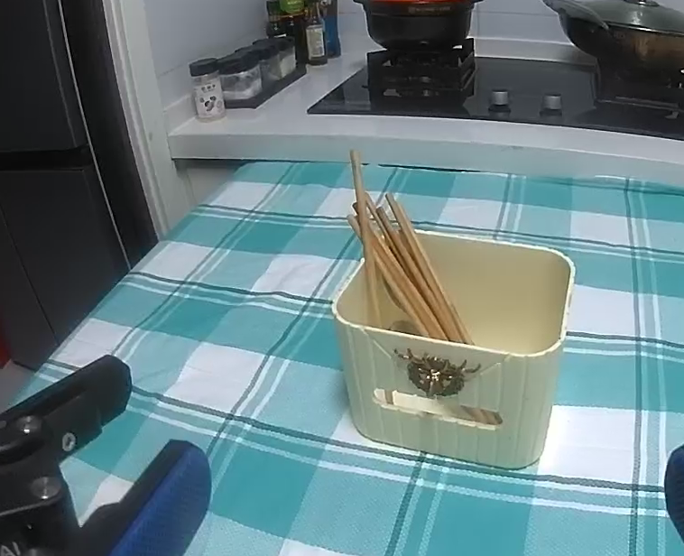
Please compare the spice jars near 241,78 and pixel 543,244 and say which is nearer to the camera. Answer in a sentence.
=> Looking at the spice jars near 241,78 and pixel 543,244, the camera sits closer to pixel 543,244.
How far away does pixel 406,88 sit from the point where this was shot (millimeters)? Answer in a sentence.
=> Looking through the camera, pixel 406,88 is about 980 mm away.
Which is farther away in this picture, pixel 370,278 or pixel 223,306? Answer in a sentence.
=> Between pixel 370,278 and pixel 223,306, the object deeper in the scene is pixel 223,306.
